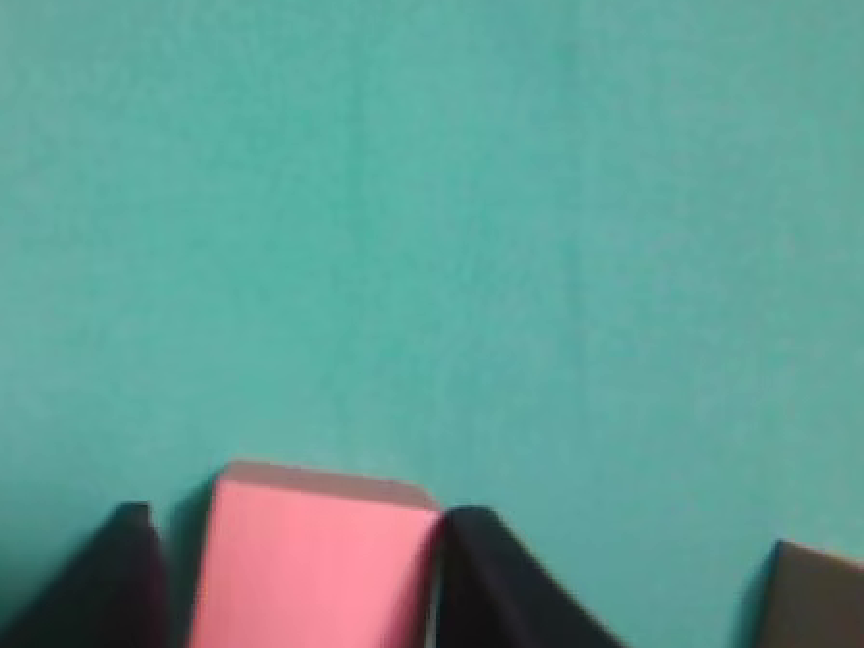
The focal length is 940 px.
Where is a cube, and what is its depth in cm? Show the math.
Pixel: (305, 608)
Endpoints: (194, 591), (423, 624)
Span in pixels = √((423 − 194)² + (624 − 591)²) = 231 px
Real span ≈ 2.9 cm
Distance = focal length × real span / span in pixels = 940 × 2.9 / 231 = 11.8 cm
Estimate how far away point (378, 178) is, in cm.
14.5
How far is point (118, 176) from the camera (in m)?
0.145
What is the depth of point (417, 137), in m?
0.146
